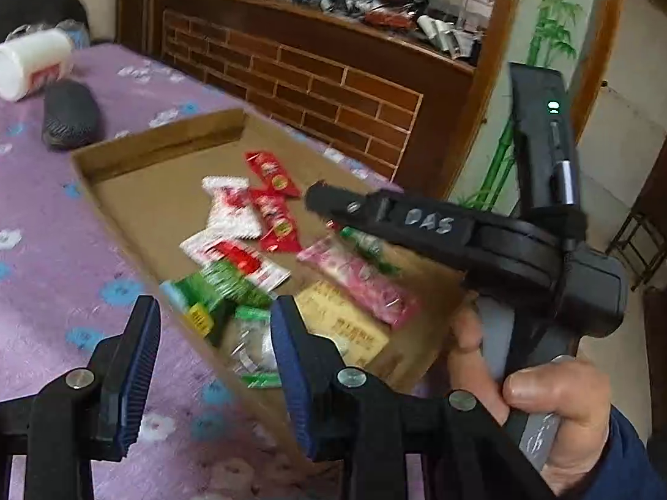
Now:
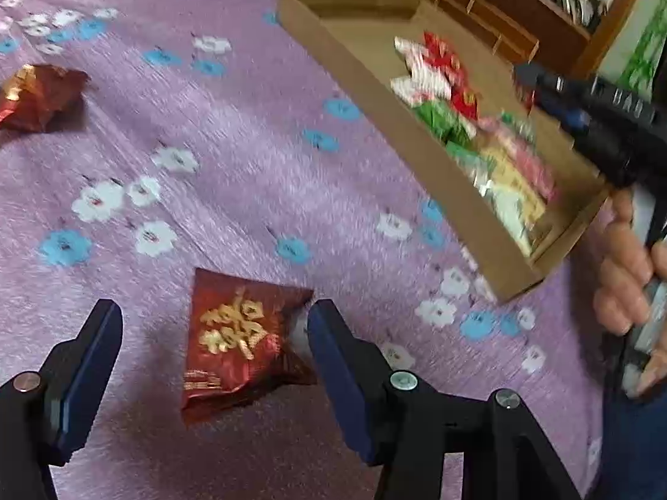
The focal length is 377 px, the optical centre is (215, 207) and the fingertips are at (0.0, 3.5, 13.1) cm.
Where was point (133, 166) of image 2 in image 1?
out of view
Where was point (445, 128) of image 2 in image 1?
[217, 298]
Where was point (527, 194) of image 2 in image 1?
[360, 330]
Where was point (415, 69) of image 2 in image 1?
[212, 217]
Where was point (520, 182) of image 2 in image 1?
[349, 317]
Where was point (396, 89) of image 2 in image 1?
[188, 250]
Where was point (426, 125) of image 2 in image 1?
[189, 304]
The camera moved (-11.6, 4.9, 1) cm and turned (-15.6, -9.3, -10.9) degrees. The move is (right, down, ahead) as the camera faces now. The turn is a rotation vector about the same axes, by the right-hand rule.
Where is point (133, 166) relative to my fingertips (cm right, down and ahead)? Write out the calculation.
In image 1: out of view, so can't triangulate
Depth ≈ 19.9 cm
Right of the camera = (x - centre x) · depth / focal length = (133 - 215) · 19.9 / 377 = -4.3 cm
Down from the camera = (y - centre y) · depth / focal length = (166 - 207) · 19.9 / 377 = -2.2 cm
Offset = (right, down, depth) - fingertips = (-4.3, -2.2, 19.9) - (0.0, 3.5, 13.1) = (-4.3, -5.7, 6.8) cm
Is that point where the fingertips would close? no
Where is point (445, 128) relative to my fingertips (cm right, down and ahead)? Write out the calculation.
In image 1: (217, 298)
Lens distortion: too large to triangulate
Depth ≈ 20.6 cm
Right of the camera ≈ 14.8 cm
Down from the camera ≈ -5.1 cm
Offset = (right, down, depth) - fingertips = (14.8, -5.1, 20.6) - (0.0, 3.5, 13.1) = (14.8, -8.6, 7.5) cm
Is that point where the fingertips would close? no
